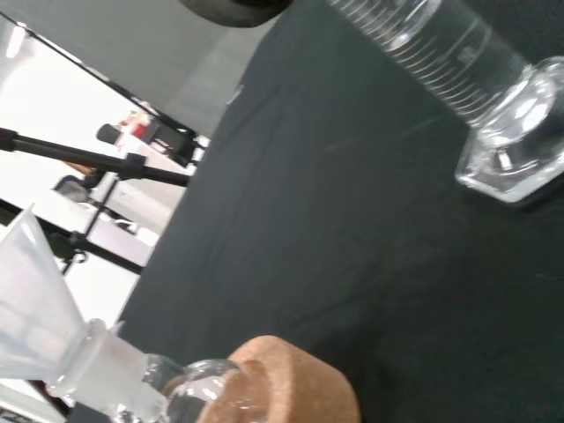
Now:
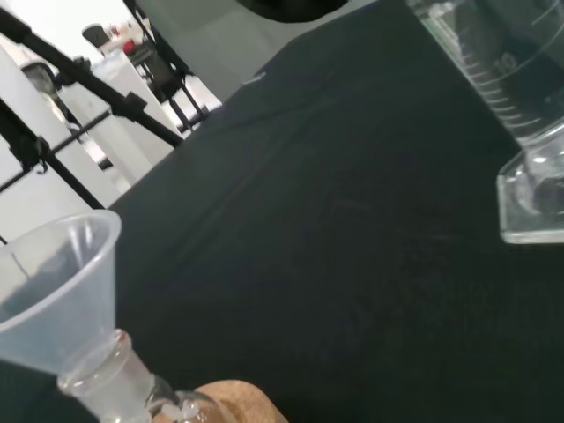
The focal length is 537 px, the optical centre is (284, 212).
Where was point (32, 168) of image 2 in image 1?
[72, 260]
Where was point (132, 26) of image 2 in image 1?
[136, 112]
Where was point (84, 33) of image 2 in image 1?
[98, 137]
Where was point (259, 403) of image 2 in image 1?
[274, 347]
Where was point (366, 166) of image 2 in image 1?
[340, 106]
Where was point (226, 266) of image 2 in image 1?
[244, 258]
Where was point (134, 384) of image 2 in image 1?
[123, 365]
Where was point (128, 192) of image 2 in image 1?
[156, 242]
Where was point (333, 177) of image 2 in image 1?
[315, 132]
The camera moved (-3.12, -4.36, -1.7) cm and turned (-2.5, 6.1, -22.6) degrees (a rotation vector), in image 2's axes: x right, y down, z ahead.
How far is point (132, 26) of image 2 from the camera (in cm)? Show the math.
In image 1: (136, 112)
Lens distortion: small
Corrected for the turn = (136, 112) rotated by (2.5, -6.1, 22.6) degrees = (129, 22)
Shift in y = 22 − 26 = -4 px, too small to triangulate
Estimated depth ≈ 533.1 cm
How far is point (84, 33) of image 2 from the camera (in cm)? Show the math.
In image 1: (98, 137)
Lens distortion: small
Corrected for the turn = (98, 137) rotated by (2.5, -6.1, 22.6) degrees = (81, 29)
Shift in y = 29 − 33 = -4 px, too small to triangulate
Estimated depth ≈ 516.7 cm
